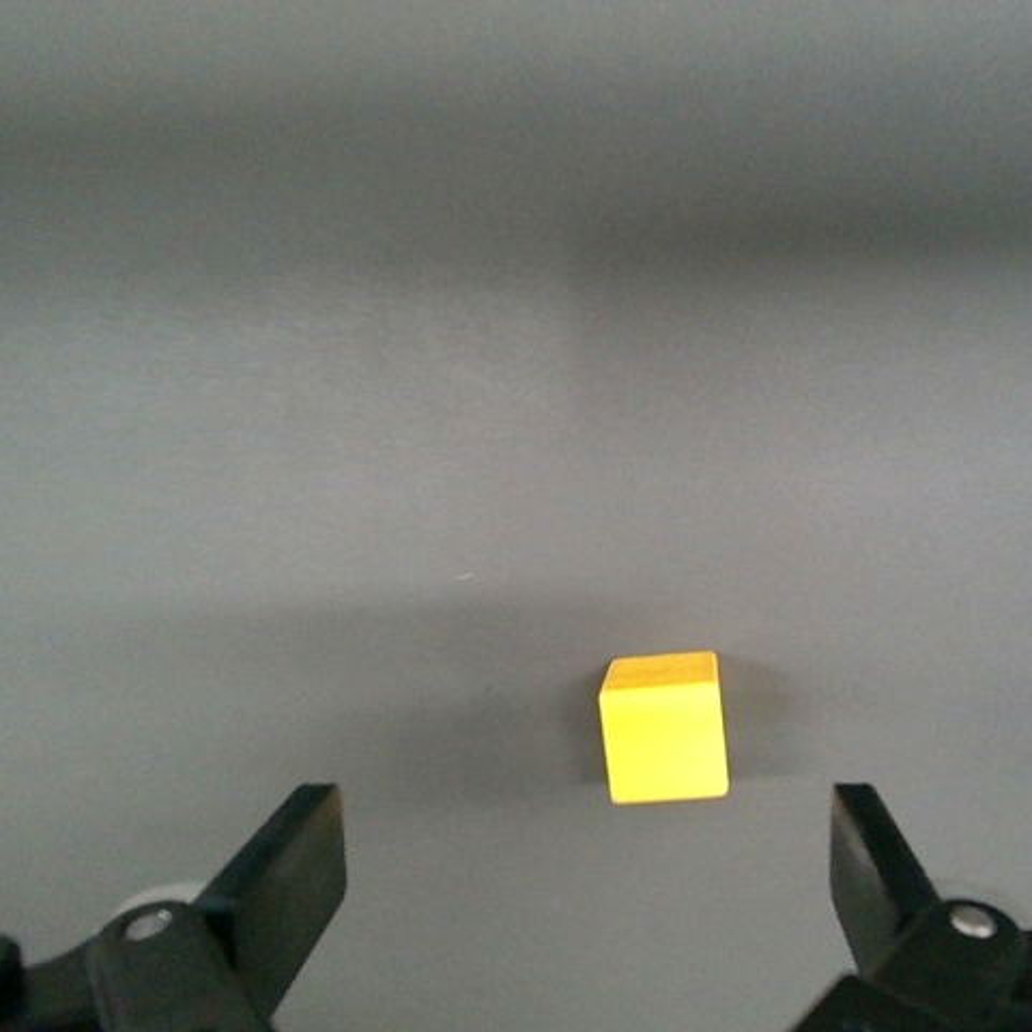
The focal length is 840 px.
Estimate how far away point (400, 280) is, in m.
0.387
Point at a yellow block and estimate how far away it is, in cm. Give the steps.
Location: (658, 699)
Endpoints: (602, 734), (720, 722)
Size in the image = sqrt((720 - 602)^2 + (734 - 722)^2) = 119 px
Actual size ≈ 4.9 cm
Distance = focal length * actual size / size in the image = 840 * 4.9 / 119 = 34.6 cm
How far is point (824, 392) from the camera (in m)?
0.376
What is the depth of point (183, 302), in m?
0.398
